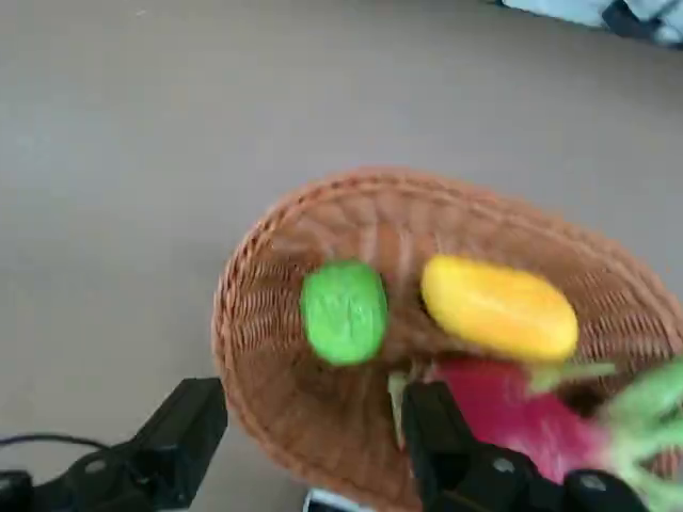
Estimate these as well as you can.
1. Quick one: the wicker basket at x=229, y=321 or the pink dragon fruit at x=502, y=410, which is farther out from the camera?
The wicker basket is further.
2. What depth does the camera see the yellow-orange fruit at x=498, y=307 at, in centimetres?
Estimated at 29 cm.
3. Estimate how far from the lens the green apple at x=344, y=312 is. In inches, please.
Estimated at 11 in.
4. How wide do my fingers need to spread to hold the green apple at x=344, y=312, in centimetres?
I'd put it at 6 cm.
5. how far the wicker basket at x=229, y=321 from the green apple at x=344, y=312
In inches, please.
3 in or so.
